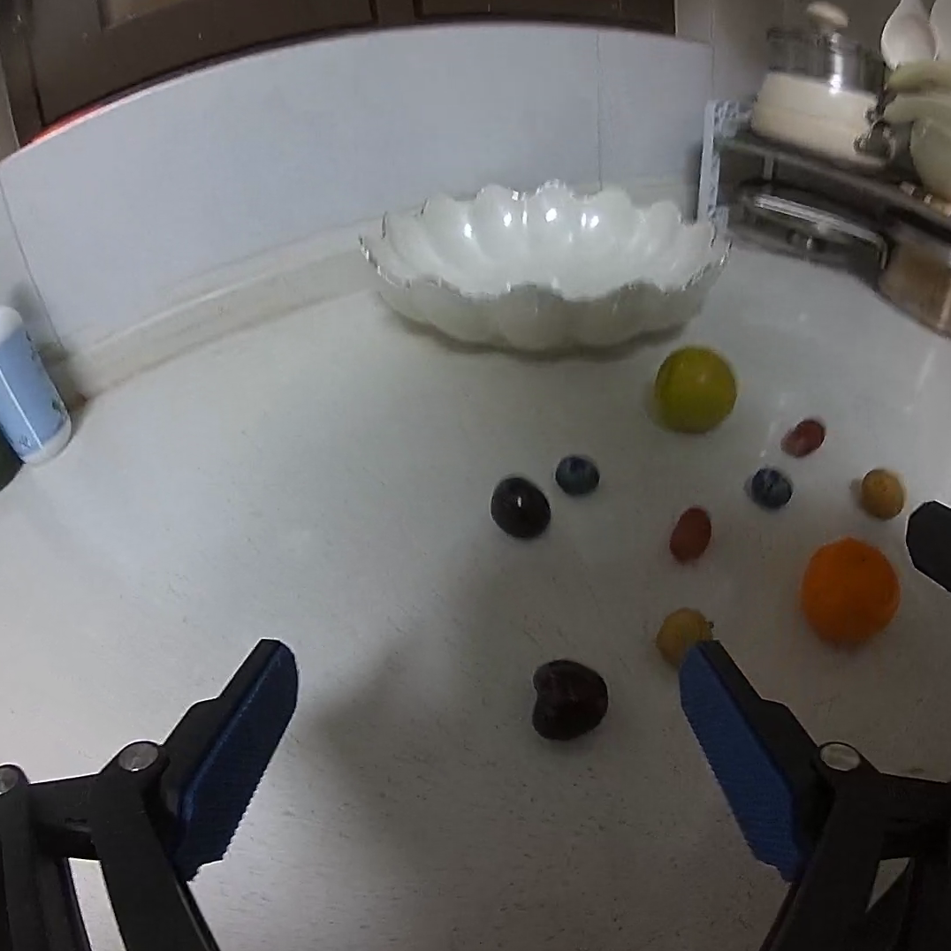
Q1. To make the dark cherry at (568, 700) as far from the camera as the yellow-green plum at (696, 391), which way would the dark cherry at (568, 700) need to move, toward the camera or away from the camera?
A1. Away from the camera.

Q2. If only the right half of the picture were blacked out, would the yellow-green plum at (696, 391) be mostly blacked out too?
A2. Yes.

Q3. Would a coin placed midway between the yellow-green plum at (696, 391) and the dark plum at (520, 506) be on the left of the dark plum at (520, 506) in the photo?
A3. No.

